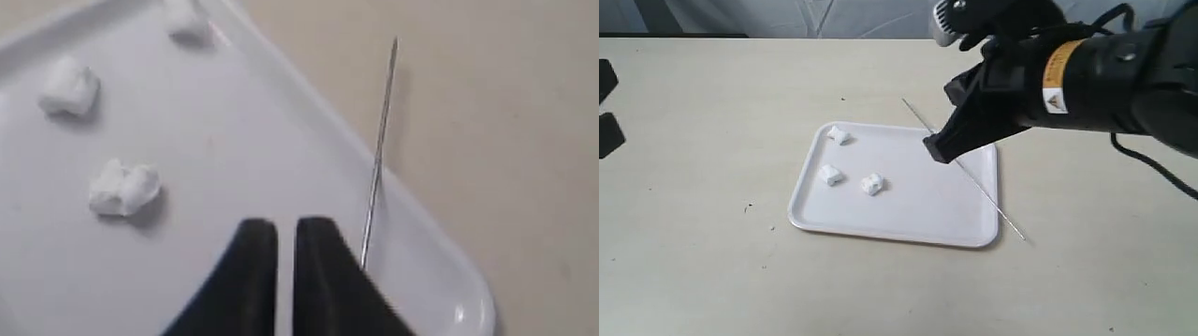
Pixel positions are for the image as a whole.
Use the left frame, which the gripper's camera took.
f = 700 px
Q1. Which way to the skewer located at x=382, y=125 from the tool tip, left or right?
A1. Right

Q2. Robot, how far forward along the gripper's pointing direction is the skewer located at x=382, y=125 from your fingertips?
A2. About 25.5 cm

